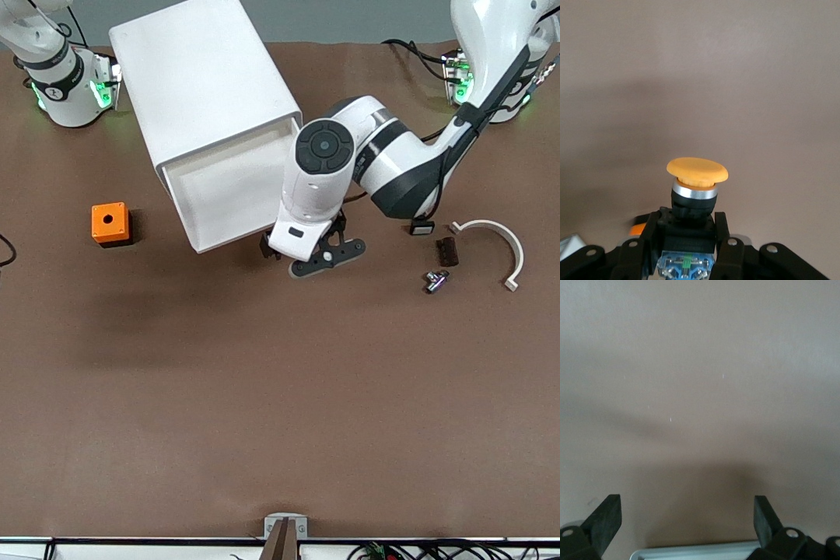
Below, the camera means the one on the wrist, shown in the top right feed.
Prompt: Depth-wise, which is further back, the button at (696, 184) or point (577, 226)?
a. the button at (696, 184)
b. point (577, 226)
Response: b. point (577, 226)

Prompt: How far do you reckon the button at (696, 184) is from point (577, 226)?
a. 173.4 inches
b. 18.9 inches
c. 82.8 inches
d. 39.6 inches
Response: b. 18.9 inches

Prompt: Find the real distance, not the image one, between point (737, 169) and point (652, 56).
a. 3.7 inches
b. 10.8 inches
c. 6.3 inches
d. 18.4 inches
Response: b. 10.8 inches

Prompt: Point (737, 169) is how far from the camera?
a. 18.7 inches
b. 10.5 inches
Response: a. 18.7 inches

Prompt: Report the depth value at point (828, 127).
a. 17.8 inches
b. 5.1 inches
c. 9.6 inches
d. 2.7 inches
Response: a. 17.8 inches

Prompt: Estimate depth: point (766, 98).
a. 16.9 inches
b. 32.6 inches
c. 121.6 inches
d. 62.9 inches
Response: a. 16.9 inches

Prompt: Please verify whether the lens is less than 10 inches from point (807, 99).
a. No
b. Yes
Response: a. No

